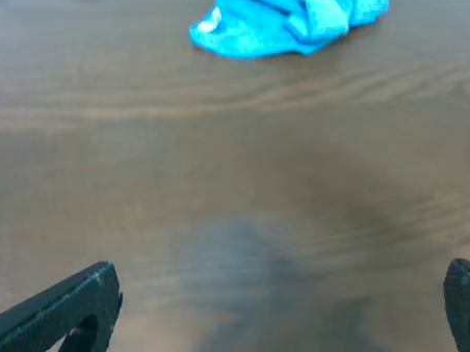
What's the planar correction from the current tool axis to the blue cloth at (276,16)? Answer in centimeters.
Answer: left: 0.3 / up: 6.5
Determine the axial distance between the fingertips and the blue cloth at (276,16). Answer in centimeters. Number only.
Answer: 34.2
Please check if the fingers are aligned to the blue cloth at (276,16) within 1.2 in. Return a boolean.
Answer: false
